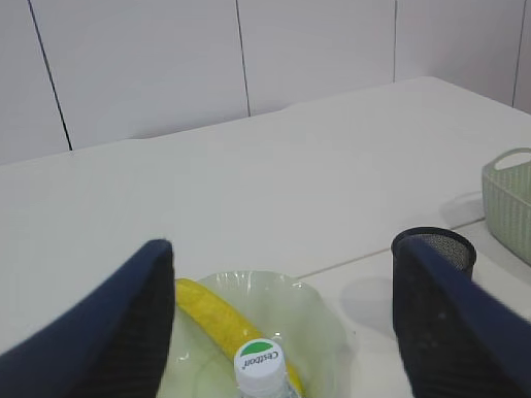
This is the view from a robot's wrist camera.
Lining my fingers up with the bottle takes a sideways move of 1.0 cm left.
